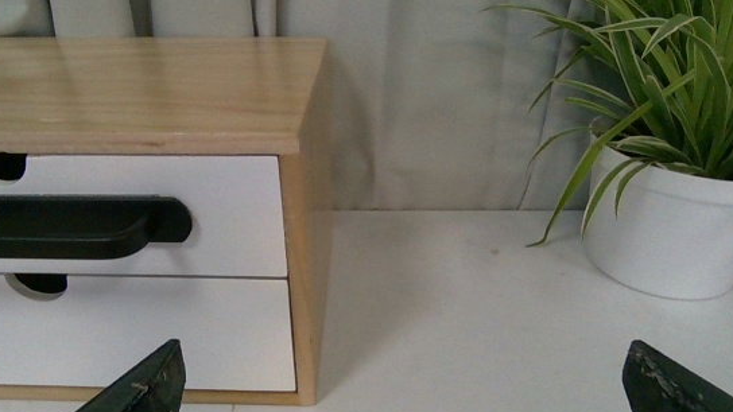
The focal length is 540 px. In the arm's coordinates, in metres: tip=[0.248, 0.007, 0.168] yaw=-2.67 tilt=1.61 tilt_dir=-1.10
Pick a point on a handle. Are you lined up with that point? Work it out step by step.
Handle: pixel (46, 226)
Spot straight below the gripper: below the image
Error right in the image ≈ -0.175 m
Error up in the image ≈ 0.180 m
Image right, in the arm's axes = (cos(yaw), sin(yaw)) = (cos(-2.67), sin(-2.67)) = (-0.891, -0.454)
Image up, in the arm's axes = (-sin(yaw), cos(yaw)) = (0.454, -0.891)
Move = error right · image right + error up · image up = -0.175 · (-0.891, -0.454) + 0.180 · (0.454, -0.891) = (0.238, -0.081) m
Target = tip + move = (0.248, 0.007) + (0.238, -0.081) = (0.486, -0.074) m
Distance to move = √(0.238² + (-0.081)²) = 0.251 m
Lined up (within 0.02 m)? 0.251 ≥ 0.02, so no
